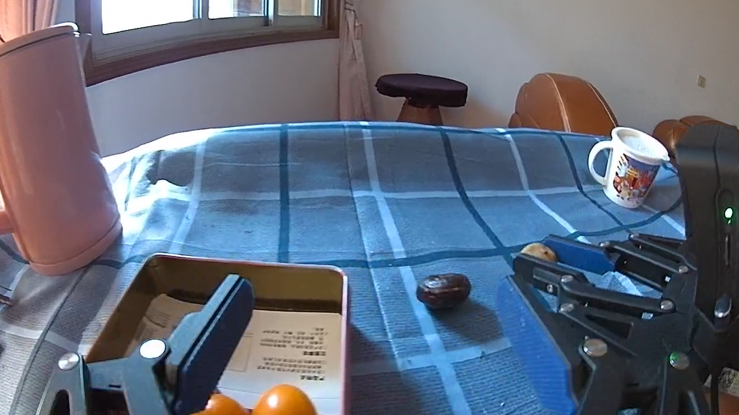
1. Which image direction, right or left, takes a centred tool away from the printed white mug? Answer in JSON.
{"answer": "left"}
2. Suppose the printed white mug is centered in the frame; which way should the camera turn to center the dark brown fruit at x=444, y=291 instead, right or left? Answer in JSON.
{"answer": "left"}
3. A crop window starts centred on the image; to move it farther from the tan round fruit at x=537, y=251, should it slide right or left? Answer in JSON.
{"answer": "left"}
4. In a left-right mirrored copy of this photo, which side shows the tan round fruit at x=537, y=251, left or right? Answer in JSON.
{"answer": "left"}
